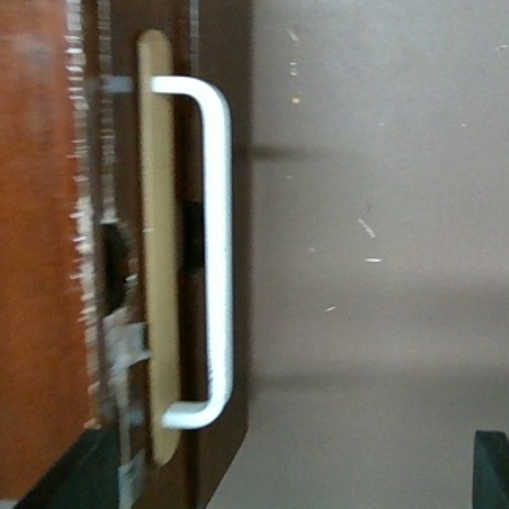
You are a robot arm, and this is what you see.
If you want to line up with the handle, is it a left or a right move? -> Left.
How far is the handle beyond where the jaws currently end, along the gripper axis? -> 12.1 cm.
